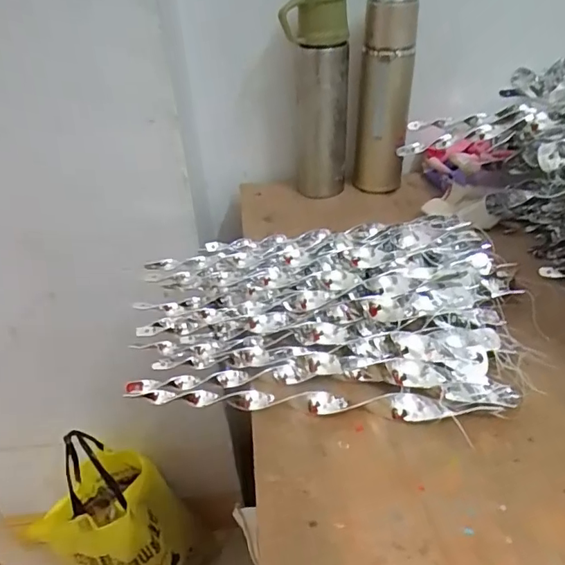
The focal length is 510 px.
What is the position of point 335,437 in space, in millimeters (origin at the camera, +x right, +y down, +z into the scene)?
(40, 116, 377)

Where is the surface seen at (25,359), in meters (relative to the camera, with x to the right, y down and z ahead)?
(-0.381, 0.115, 0.760)

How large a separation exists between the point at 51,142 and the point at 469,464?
486mm

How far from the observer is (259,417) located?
398 millimetres

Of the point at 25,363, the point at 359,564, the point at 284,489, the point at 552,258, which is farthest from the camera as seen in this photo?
the point at 25,363

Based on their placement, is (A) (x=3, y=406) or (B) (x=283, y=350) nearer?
(B) (x=283, y=350)

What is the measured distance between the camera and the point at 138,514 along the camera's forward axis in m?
0.820

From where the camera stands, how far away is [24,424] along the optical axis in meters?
0.843

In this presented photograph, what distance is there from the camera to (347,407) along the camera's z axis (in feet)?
1.265

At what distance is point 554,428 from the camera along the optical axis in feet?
1.242

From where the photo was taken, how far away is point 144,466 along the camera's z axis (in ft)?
2.701

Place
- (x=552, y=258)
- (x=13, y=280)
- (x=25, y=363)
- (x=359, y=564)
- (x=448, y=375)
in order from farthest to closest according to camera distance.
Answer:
(x=25, y=363)
(x=13, y=280)
(x=552, y=258)
(x=448, y=375)
(x=359, y=564)

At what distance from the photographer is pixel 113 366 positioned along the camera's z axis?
2.614ft

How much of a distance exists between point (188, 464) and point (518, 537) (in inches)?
28.88

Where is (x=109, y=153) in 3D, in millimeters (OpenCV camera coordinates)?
(-197, -147, 582)

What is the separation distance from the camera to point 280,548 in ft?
1.024

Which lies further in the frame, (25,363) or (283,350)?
(25,363)

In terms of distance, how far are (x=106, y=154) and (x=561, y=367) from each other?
513mm

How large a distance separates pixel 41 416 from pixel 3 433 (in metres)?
0.074

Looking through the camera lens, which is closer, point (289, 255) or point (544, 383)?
point (544, 383)

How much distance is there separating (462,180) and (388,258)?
0.262 m

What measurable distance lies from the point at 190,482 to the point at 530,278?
2.429 feet

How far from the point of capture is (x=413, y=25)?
2.032ft
